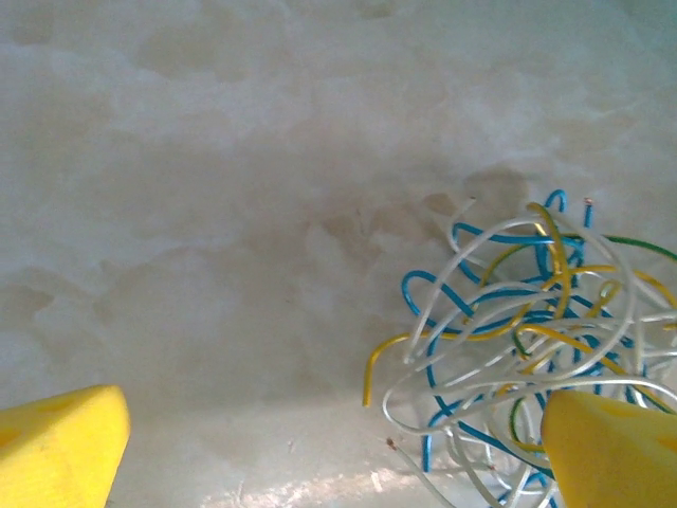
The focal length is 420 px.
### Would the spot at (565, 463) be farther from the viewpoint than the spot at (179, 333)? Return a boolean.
false

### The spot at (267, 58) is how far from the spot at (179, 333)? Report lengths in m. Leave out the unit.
0.093

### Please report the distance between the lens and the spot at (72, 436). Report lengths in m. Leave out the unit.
0.077

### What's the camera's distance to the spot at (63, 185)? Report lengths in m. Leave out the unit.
0.125

